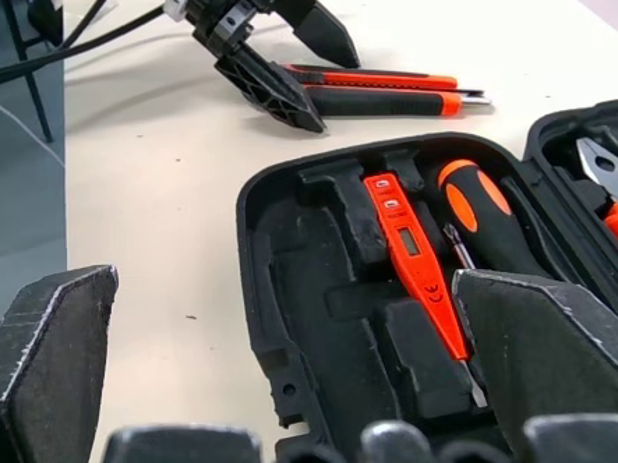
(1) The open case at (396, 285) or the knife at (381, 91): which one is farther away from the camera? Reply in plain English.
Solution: The knife is farther.
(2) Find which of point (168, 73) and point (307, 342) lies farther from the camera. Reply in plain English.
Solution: Point (168, 73) is farther.
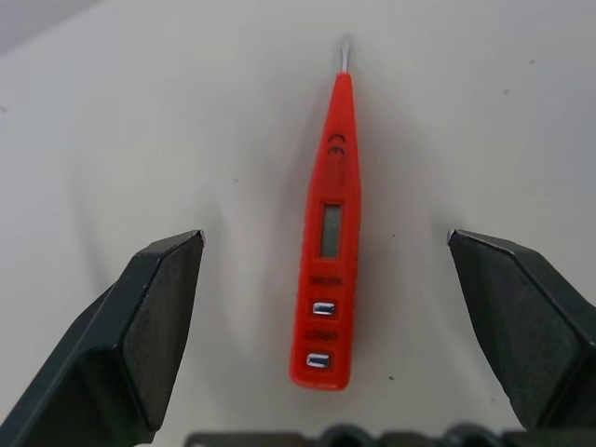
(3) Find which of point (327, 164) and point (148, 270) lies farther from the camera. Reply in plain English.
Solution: Point (327, 164) is farther.
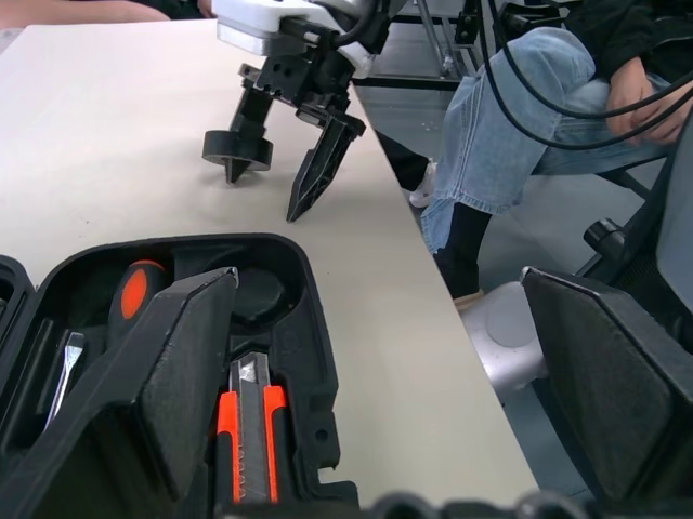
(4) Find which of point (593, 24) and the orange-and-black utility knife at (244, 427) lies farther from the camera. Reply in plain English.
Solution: Point (593, 24) is farther.
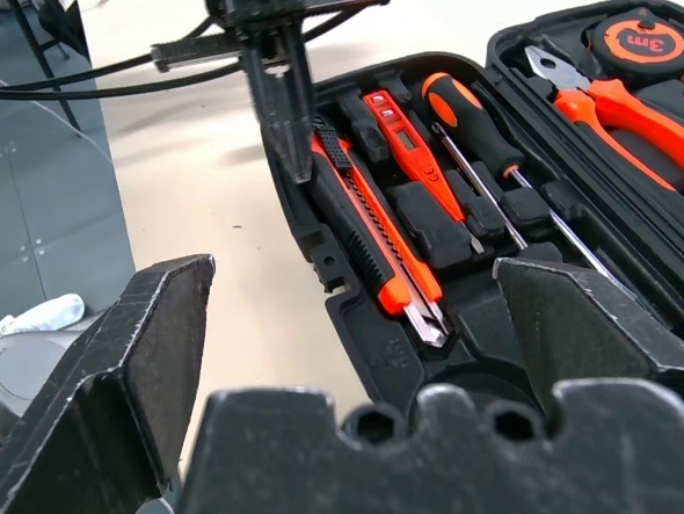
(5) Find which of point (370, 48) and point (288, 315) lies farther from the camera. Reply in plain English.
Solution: Point (370, 48) is farther.
